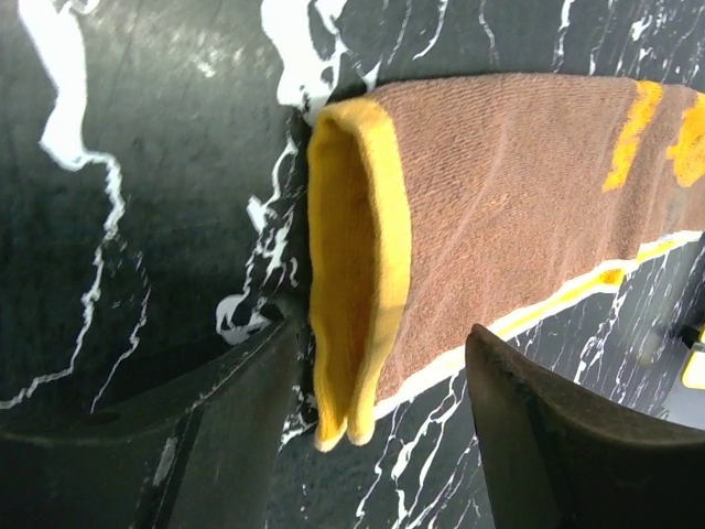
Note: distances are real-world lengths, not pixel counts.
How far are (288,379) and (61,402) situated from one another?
6.1 centimetres

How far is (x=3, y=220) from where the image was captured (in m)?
0.094

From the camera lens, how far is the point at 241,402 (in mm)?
106

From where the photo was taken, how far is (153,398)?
87mm

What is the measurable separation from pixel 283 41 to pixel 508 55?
97 mm

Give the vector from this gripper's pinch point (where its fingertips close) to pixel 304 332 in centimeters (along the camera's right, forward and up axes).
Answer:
(-2.2, 0.8, -0.2)

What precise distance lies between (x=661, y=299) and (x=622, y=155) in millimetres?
300

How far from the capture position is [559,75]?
0.645 ft

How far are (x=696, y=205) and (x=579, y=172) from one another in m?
0.247

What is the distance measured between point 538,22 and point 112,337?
18.1 cm

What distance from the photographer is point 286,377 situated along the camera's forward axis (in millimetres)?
149

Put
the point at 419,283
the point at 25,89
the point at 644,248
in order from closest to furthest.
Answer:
1. the point at 25,89
2. the point at 419,283
3. the point at 644,248

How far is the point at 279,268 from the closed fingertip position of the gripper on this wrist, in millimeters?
35

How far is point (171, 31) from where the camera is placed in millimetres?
100

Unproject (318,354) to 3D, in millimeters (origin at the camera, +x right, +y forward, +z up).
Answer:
(-11, 155, -29)

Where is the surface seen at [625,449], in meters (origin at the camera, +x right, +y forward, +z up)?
(0.029, 0.048, -0.019)

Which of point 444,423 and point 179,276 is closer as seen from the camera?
point 179,276

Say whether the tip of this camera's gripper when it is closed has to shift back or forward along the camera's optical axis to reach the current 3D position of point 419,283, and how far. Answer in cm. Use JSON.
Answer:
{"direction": "forward", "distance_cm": 2.6}

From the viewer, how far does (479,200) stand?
0.600 ft

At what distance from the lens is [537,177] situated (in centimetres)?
20.9

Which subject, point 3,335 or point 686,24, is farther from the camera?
point 686,24

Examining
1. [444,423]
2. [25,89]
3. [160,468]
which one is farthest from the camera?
[444,423]

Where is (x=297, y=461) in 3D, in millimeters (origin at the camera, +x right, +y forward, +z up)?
(-20, 179, -74)

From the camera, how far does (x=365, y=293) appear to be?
146 mm

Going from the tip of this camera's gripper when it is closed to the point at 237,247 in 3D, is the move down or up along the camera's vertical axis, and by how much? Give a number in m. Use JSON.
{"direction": "up", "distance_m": 0.025}

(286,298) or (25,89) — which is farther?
(286,298)
